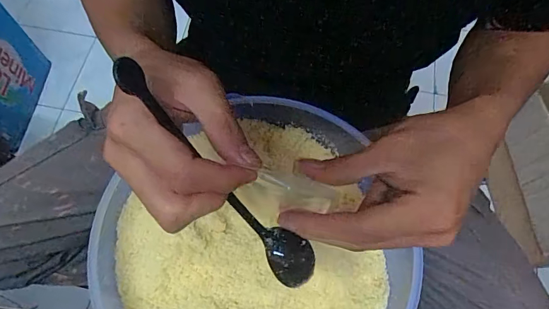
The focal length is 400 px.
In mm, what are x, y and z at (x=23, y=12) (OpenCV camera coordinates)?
(-782, -444, 1247)

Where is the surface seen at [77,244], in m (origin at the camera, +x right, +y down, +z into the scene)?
(-0.274, 0.126, 0.557)

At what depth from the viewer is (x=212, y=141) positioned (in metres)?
0.24

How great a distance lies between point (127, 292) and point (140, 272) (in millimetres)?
21

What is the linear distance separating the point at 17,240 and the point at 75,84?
0.91m

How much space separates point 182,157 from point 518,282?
428 mm

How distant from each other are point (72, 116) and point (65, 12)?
0.38 m

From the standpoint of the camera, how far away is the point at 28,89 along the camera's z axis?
3.856 feet

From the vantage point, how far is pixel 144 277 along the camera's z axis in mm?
378

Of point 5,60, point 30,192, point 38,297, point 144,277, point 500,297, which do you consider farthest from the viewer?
point 5,60

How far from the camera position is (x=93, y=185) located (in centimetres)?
50.9

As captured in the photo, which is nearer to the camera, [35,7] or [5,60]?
[5,60]

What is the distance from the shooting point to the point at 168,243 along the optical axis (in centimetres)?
37.9

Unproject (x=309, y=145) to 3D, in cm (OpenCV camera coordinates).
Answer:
(3.8, -1.0, 43.9)

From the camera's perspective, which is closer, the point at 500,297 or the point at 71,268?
the point at 500,297

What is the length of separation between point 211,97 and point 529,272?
447 millimetres

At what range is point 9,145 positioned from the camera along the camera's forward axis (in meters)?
1.13

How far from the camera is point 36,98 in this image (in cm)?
121.8

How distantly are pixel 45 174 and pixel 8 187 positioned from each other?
0.139 feet

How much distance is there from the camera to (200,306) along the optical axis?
1.190 ft

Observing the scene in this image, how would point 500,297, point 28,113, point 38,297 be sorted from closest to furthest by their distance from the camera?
point 500,297 → point 38,297 → point 28,113

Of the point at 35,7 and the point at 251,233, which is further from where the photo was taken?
the point at 35,7

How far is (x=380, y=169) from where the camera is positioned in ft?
0.82
